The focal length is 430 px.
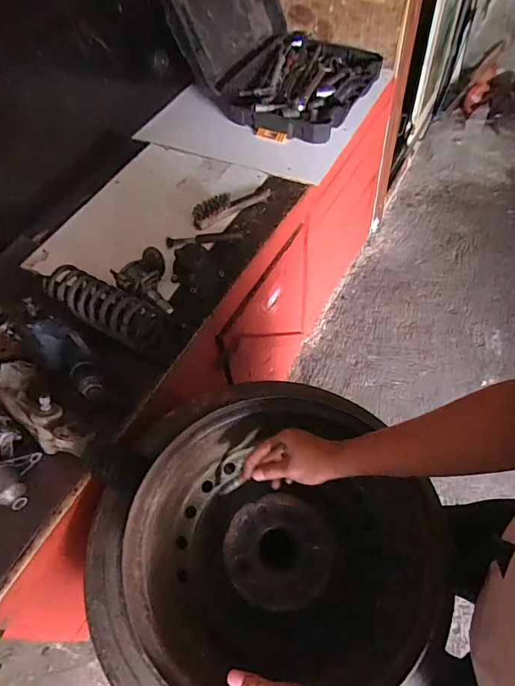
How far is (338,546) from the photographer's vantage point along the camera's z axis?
0.596 m

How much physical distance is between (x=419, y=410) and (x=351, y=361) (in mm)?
297

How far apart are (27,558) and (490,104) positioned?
2.681 metres

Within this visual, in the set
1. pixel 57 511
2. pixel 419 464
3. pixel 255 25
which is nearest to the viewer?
pixel 419 464

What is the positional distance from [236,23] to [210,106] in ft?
0.884

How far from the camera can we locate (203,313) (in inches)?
35.90

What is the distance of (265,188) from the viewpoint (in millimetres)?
1088

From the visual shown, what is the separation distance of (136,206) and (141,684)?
1.022 metres

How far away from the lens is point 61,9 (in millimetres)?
1042

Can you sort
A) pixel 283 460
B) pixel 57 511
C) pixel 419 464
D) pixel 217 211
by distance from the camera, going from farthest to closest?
pixel 217 211 > pixel 57 511 > pixel 283 460 > pixel 419 464

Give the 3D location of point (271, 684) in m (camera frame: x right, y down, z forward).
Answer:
(0.014, 0.336, 0.381)

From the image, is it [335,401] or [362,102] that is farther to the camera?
[362,102]

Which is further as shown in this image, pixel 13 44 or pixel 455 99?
pixel 455 99

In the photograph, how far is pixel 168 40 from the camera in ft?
3.989

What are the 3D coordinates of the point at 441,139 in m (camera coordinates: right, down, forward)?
(0.933, -0.995, 2.259)

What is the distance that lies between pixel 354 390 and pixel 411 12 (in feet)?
3.766

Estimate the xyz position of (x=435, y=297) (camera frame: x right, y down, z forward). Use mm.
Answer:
(712, -165, 1711)

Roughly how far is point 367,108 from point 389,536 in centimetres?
116.6

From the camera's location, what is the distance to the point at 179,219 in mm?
1130

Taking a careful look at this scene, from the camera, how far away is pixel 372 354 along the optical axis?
1584 millimetres

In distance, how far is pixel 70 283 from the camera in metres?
0.880

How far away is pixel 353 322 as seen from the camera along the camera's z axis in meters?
1.671

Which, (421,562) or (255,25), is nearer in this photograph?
(421,562)
